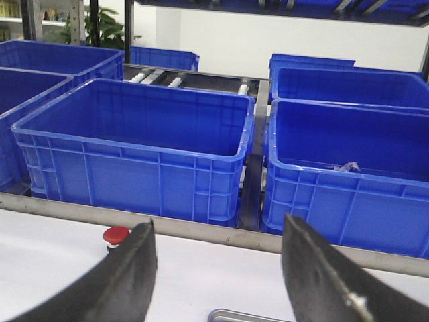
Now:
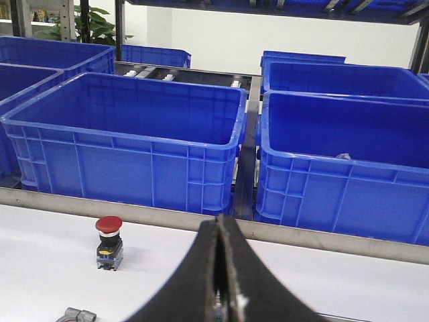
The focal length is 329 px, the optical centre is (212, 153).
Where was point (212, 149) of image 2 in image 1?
[220, 160]
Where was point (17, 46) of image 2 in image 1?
[27, 50]
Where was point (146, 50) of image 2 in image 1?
[154, 52]
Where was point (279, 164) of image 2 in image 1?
[286, 176]
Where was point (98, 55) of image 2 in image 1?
[108, 60]
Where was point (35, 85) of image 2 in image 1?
[45, 92]
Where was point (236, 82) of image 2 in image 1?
[244, 86]
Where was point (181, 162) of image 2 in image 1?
[188, 173]
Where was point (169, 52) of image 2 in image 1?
[177, 54]
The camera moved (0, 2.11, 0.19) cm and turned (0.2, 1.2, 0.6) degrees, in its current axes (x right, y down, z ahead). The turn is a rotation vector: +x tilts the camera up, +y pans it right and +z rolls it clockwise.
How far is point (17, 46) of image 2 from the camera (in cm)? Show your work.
Same point in image 1: (27, 50)
Lens distortion: small
Corrected for the turn = (27, 50) rotated by (-0.2, -1.2, -0.6) degrees = (17, 52)
Shift in y = 52 - 46 = 6 px, too small to triangulate
Depth by eye ~ 117.3 cm
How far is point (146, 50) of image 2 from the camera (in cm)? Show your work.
Same point in image 1: (154, 52)
Lens distortion: small
Corrected for the turn = (154, 52) rotated by (-0.2, -1.2, -0.6) degrees = (146, 54)
Shift in y = 54 - 50 = 4 px, too small to triangulate
Depth by eye ~ 217.9 cm
